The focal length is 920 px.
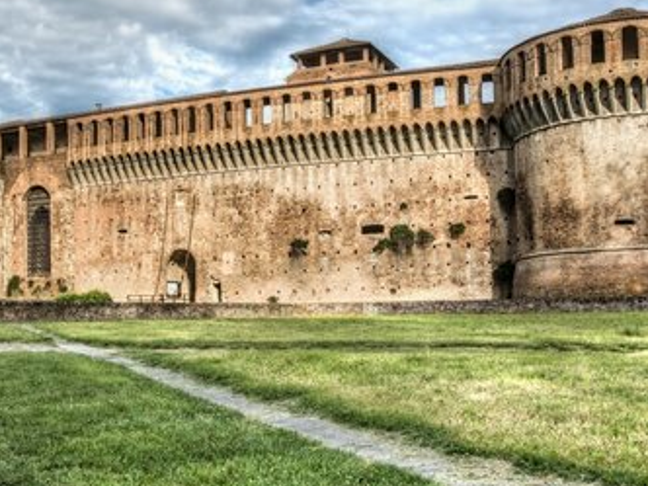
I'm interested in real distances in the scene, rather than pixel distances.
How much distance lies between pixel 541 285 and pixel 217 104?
17034 millimetres

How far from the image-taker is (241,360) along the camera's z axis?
510 inches

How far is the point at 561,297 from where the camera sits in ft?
98.8

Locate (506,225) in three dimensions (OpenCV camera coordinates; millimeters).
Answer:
(7114, -673, 36360)

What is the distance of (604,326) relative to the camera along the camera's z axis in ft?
64.7

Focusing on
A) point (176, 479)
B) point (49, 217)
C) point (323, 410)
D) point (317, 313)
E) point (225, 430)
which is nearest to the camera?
point (176, 479)

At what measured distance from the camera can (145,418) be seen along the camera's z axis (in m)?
7.18

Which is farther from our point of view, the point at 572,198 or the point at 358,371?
the point at 572,198

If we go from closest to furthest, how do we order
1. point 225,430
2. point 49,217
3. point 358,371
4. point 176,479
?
1. point 176,479
2. point 225,430
3. point 358,371
4. point 49,217

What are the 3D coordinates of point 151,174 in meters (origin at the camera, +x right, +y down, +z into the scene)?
(-8.26, -3.26, 43.46)

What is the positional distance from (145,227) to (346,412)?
37022 mm

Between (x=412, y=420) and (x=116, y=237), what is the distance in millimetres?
38979

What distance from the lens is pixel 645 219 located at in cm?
3125

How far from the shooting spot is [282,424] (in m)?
7.49

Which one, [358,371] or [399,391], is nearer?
[399,391]

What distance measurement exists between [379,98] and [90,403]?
1228 inches

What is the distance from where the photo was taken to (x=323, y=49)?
4530cm

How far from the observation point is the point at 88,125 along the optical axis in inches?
1793

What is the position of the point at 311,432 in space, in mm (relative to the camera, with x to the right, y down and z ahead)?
(-99, 1469, 7056)

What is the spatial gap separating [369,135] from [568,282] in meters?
10.9

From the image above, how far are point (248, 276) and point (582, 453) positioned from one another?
35706 mm

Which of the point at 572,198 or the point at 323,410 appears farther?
the point at 572,198

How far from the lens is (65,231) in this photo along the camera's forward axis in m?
46.2
